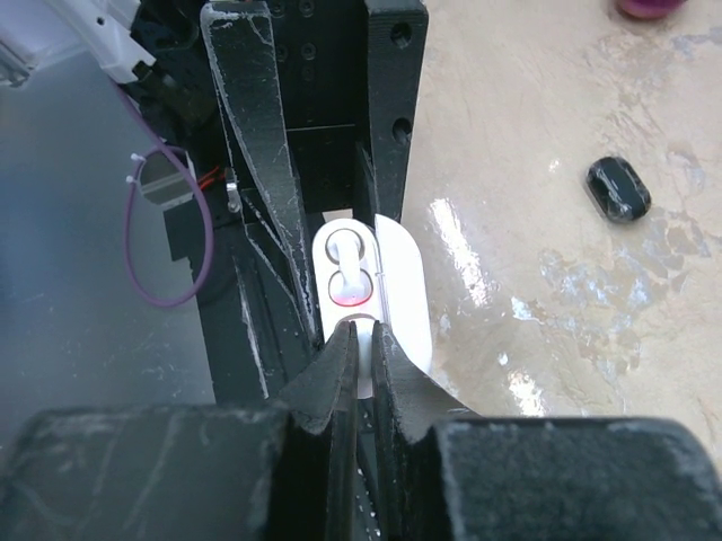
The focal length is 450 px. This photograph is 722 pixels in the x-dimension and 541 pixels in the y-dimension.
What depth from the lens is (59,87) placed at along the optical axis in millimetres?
595

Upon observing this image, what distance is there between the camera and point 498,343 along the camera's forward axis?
39.1 centimetres

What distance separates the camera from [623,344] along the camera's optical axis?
0.37m

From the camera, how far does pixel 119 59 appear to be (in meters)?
0.34

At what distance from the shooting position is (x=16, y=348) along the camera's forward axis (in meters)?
0.46

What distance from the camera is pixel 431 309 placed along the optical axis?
0.41 meters

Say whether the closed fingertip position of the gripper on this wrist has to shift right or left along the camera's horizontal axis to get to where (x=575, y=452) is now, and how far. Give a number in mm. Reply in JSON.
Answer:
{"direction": "right", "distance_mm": 16}

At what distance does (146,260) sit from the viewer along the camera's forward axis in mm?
476

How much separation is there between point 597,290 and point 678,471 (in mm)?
404

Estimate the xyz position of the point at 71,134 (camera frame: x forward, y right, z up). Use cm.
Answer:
(56.0, -38.1, 18.2)

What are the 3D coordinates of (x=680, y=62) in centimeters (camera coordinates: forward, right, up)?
(45.6, 32.3, 22.3)

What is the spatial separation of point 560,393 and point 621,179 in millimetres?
200

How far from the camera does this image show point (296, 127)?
0.18 m

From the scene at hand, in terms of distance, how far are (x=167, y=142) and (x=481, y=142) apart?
1.091 feet

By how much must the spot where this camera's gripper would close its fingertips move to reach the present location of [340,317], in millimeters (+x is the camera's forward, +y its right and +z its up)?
(5, -9, 4)

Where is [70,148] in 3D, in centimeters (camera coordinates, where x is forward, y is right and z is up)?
(55.2, -37.7, 16.3)

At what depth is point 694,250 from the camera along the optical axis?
1.278 ft

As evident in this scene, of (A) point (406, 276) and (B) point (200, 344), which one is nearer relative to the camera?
(A) point (406, 276)

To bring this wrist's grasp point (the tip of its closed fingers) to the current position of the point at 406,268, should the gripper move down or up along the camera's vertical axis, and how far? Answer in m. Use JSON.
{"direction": "up", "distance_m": 0.021}

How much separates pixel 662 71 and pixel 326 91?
45.2 centimetres

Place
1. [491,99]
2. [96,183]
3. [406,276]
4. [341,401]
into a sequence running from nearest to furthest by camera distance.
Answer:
[341,401] < [406,276] < [491,99] < [96,183]

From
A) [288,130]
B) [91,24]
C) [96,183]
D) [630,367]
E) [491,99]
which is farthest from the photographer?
[96,183]

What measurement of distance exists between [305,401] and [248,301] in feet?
1.23

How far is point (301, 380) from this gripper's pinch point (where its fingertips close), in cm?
5.9

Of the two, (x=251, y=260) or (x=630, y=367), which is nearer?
(x=630, y=367)

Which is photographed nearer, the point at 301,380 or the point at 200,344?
the point at 301,380

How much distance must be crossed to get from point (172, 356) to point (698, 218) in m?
0.51
